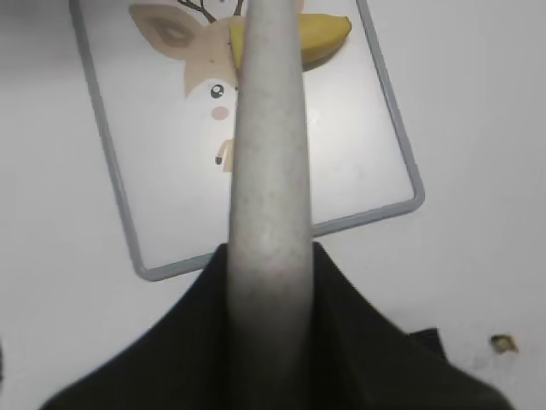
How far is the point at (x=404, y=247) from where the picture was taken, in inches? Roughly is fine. That's 12 in.
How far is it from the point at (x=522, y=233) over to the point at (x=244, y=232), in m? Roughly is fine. That's roughly 0.30 m.
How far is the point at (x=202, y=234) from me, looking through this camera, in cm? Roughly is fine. That's 32 cm.
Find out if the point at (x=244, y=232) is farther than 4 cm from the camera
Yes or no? Yes
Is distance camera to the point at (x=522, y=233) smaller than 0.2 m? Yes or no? No
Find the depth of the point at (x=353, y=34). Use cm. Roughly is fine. Maybe 32 cm.
